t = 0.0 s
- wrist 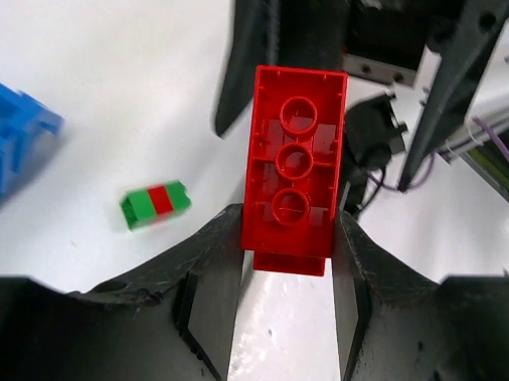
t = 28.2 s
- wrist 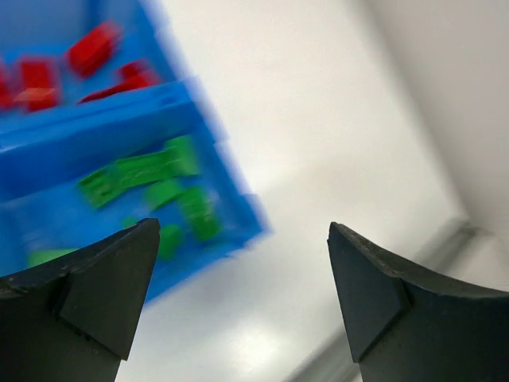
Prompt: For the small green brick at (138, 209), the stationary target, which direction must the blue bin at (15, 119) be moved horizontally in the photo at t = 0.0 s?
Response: Right

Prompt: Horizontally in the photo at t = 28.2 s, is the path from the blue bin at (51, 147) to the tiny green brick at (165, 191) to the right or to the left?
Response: Right

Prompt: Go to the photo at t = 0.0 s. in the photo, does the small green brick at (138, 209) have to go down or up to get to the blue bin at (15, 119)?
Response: Up

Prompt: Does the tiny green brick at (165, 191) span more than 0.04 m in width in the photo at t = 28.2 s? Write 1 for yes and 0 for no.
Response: 0

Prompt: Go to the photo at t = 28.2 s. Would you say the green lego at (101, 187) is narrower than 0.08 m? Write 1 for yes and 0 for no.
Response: 1

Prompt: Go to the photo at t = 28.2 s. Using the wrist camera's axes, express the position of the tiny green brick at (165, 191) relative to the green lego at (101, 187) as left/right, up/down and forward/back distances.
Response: Right 0.058 m, down 0.004 m, forward 0.034 m

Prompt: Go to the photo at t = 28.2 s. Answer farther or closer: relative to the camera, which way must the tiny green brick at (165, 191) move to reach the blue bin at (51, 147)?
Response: Closer

